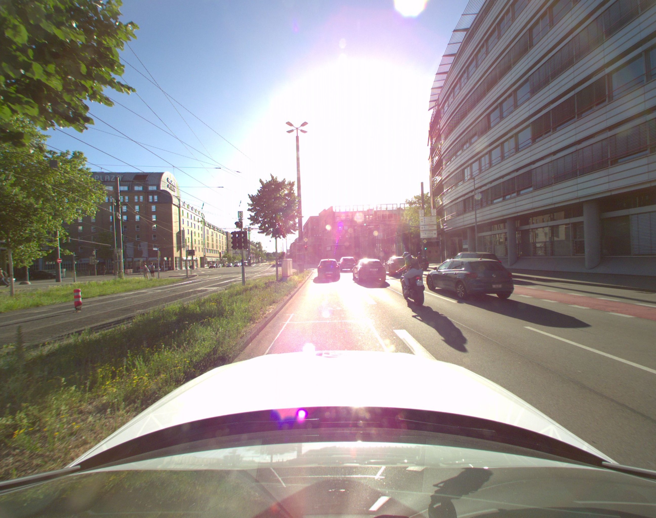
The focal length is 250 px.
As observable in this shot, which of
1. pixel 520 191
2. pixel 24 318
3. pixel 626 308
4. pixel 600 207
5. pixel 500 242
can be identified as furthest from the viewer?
pixel 500 242

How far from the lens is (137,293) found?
14.8m

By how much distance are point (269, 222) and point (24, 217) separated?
43.4 ft

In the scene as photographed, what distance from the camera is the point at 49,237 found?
13.6 meters

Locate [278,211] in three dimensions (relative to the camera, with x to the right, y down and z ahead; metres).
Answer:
(-2.96, -2.48, 13.38)

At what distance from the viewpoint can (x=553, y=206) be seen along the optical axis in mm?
15991

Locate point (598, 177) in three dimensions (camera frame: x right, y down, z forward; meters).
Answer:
(14.37, -4.28, 13.25)

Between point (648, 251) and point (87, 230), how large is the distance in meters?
102

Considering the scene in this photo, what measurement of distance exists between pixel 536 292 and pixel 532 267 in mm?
10517

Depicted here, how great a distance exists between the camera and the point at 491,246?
2410 centimetres

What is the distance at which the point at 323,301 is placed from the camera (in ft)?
27.9

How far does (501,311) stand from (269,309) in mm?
6341

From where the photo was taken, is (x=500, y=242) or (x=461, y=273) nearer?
(x=461, y=273)

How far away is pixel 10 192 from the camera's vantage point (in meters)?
12.3

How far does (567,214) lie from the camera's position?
16.3 m

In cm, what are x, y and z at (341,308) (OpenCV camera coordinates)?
(26, 151, 734)

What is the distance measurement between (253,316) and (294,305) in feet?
7.05

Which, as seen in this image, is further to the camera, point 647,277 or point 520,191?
point 520,191

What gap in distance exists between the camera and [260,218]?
46.1 ft

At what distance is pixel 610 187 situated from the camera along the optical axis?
1278cm

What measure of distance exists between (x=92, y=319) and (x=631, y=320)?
1448cm

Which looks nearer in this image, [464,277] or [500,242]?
[464,277]

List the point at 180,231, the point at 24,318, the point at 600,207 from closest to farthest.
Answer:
the point at 24,318, the point at 600,207, the point at 180,231
